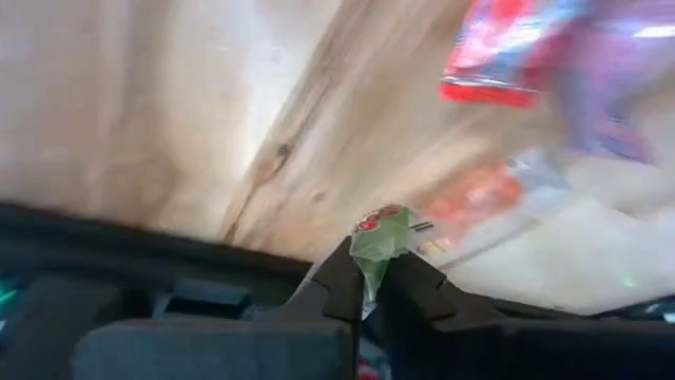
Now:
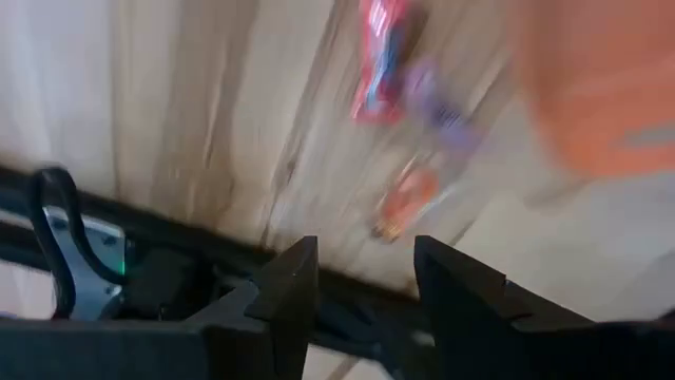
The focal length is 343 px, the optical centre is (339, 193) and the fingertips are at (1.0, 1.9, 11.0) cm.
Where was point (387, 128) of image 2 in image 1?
[474, 109]
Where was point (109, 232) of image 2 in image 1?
out of view
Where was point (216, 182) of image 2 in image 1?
[139, 169]
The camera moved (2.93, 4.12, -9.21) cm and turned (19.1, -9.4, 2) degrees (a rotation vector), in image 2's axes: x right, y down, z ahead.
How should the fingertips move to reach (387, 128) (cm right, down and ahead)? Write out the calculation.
Match in image 1: (474, 109)
Lens distortion: small
Corrected for the turn = (474, 109) rotated by (-19.1, 9.4, -2) degrees = (538, 217)
Parallax in x = 538 - 387 = 151 px
Pixels from centre = 538 - 339 = 199 px
Depth = (focal length × move right - pixels from centre × move ahead) / parallax = (343 × 2.93 - 199 × (-9.21)) / 151 = (1004.99 - (-1832.79)) / 151 = 2837.78 / 151 = 18.8 cm
Right of the camera = (x - centre x) × depth / focal length = (387 - 339) × 18.8 / 343 = 2.6 cm
Down from the camera = (y - centre y) × depth / focal length = (128 - 193) × 18.8 / 343 = -3.6 cm
From the fingertips = (right, down, depth) - fingertips = (2.6, -3.6, 18.8) - (1.0, 1.9, 11.0) = (1.6, -5.5, 7.8) cm
Between the fingers? no
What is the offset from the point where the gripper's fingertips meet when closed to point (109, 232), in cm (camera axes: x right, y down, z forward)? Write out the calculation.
Match in image 1: out of view, so can't triangulate
Depth by eye ≈ 22.2 cm
Right of the camera ≈ -15.1 cm
Down from the camera ≈ 2.6 cm
From the fingertips = (right, down, depth) - fingertips = (-15.1, 2.6, 22.2) - (1.0, 1.9, 11.0) = (-16.1, 0.7, 11.2) cm
Between the fingers? no
